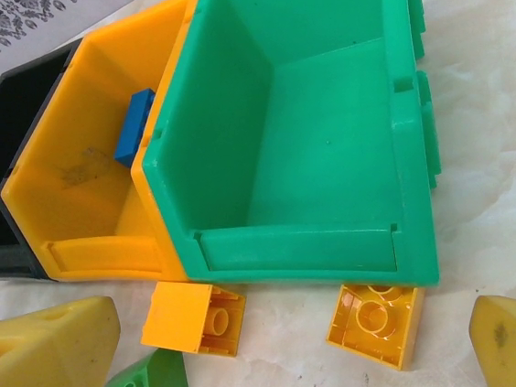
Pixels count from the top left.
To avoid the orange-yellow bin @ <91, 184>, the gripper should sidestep right.
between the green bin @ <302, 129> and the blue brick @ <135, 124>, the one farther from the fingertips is the blue brick.
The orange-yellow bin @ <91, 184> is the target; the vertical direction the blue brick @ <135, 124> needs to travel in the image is down.
